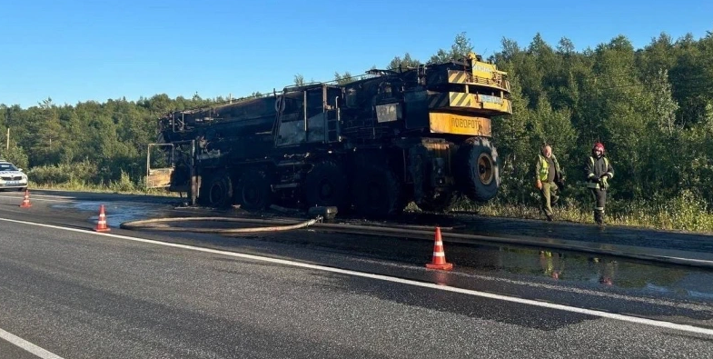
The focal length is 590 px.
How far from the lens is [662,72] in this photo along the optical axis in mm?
36131

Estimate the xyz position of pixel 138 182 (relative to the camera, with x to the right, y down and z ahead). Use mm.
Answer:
(-12853, 158, 34857)

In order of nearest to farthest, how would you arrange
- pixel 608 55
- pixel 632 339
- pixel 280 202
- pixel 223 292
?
1. pixel 632 339
2. pixel 223 292
3. pixel 280 202
4. pixel 608 55

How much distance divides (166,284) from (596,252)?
5275mm

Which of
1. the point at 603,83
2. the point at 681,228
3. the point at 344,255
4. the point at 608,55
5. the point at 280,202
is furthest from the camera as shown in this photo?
the point at 608,55

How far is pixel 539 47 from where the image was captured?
67.1 metres

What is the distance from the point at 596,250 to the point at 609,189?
10.4 metres

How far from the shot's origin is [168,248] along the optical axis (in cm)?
899

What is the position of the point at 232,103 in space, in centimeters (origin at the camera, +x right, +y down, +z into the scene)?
(-360, -221, 1709)

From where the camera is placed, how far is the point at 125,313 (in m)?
5.36

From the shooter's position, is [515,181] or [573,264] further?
[515,181]

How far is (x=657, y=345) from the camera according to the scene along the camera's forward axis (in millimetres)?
4059

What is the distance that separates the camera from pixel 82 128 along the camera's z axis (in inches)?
3091

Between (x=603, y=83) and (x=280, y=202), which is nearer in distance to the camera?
(x=280, y=202)

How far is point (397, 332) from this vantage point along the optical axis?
460 cm

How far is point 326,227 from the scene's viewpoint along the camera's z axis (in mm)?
11277

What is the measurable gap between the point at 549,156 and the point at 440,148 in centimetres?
224

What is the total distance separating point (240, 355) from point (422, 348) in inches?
50.8

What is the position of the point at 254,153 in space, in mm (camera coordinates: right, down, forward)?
(-2784, -722, 16167)

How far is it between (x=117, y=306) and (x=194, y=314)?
87 cm

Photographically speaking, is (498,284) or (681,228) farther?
(681,228)

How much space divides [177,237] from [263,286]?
4486 millimetres

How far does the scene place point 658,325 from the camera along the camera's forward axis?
4.50 metres
